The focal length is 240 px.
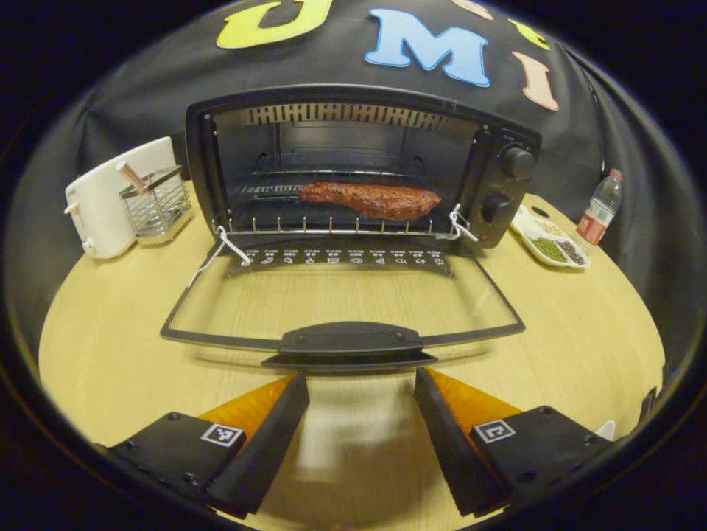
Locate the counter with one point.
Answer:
(104, 324)

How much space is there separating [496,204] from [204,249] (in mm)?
388

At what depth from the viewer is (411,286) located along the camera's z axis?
247 millimetres

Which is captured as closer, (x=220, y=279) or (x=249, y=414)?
(x=249, y=414)

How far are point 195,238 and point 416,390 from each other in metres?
0.37

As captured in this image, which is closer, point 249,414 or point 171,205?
point 249,414

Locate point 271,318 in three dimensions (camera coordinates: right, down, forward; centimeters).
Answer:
(-7.7, 5.6, 20.7)

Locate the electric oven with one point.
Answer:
[362,166]

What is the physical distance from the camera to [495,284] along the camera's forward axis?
0.813ft

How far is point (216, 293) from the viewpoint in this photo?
22.4 cm

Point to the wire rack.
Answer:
(266, 190)

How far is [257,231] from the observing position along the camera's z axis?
27.3cm

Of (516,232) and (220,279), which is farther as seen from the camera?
(516,232)

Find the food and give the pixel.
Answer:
(370, 199)

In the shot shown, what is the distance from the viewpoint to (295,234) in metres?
0.29

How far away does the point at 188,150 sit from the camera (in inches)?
6.67

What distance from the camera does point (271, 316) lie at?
208mm

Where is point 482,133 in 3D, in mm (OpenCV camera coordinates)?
(130, -154, 178)

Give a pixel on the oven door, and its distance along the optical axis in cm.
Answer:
(340, 299), 23.1 cm

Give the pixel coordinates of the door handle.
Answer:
(349, 343)

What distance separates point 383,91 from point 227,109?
0.14m

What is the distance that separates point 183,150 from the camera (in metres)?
0.45

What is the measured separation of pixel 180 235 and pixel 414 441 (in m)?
0.44
